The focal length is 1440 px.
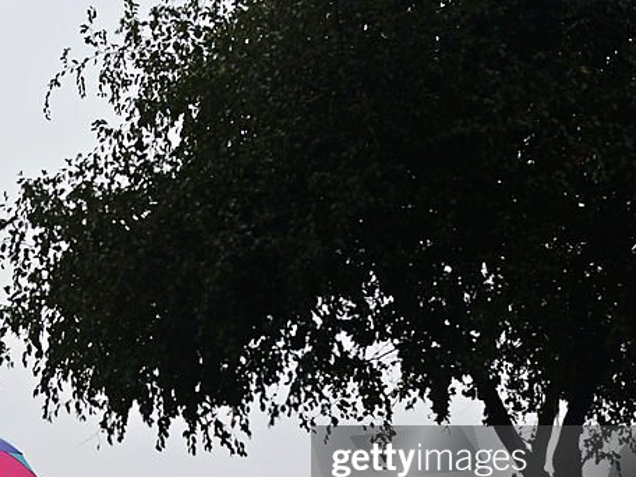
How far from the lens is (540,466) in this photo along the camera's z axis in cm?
1284

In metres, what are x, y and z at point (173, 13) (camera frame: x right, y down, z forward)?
(-1.44, -2.23, 14.32)

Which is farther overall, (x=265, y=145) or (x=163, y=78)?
(x=163, y=78)

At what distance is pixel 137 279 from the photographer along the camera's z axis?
482 inches

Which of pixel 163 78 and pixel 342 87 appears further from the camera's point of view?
pixel 163 78

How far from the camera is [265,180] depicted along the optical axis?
11.7 meters

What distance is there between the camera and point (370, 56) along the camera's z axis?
12.0 metres

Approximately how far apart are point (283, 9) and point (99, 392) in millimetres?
3863

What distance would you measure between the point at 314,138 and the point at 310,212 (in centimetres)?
64

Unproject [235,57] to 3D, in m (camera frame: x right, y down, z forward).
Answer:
(-0.72, -1.57, 12.56)

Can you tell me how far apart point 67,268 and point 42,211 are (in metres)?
0.80

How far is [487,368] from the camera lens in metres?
12.1

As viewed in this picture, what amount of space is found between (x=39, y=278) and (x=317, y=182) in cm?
324

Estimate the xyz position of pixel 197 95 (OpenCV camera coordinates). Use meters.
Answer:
(-1.10, -1.30, 13.11)

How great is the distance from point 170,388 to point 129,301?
943mm

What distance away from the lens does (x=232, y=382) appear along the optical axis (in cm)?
1275

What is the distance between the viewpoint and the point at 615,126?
11.3 metres

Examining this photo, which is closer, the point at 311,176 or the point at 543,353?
the point at 311,176

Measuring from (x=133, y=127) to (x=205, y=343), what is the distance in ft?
8.11

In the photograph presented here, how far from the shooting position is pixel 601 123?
11.4 m

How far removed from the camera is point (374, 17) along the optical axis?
12.0 m
